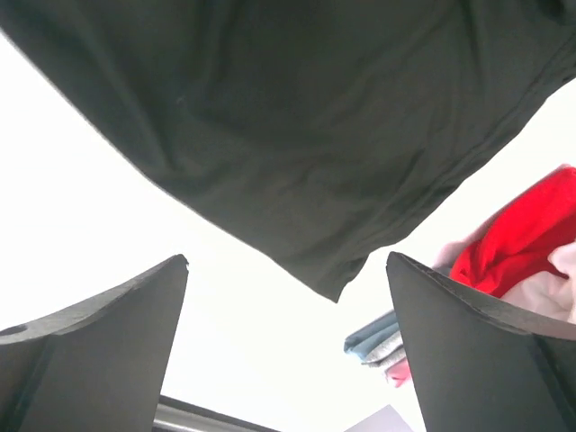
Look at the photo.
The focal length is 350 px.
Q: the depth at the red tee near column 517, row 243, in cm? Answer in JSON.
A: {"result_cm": 30}
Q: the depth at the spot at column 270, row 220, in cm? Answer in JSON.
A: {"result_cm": 25}
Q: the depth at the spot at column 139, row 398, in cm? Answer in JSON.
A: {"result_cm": 10}
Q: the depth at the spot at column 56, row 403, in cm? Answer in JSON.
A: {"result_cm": 7}
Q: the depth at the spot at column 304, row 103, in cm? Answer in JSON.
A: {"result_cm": 20}
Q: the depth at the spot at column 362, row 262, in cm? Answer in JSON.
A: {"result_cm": 30}
